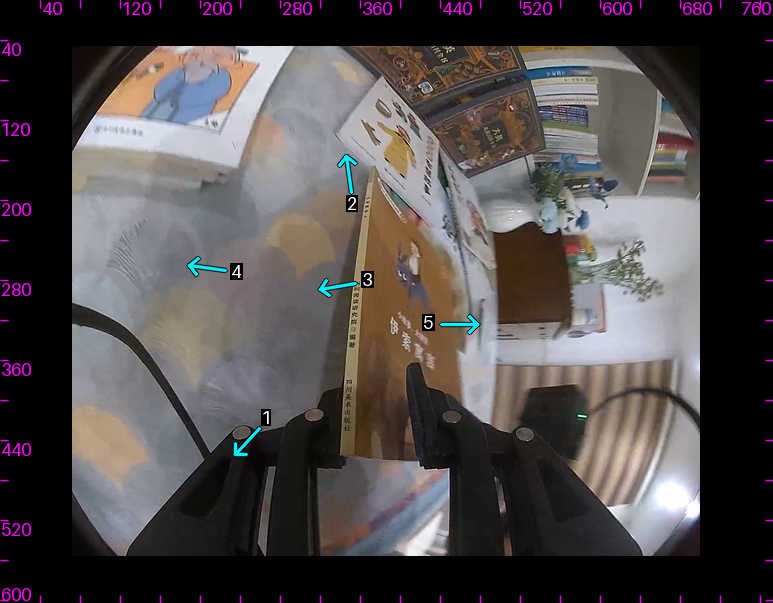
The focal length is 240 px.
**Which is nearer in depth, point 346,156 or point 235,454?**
Point 235,454.

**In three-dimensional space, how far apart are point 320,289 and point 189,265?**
9.3cm.

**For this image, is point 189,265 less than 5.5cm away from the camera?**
No.

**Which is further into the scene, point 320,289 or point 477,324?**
Point 477,324.

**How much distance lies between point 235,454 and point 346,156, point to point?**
23.0cm.

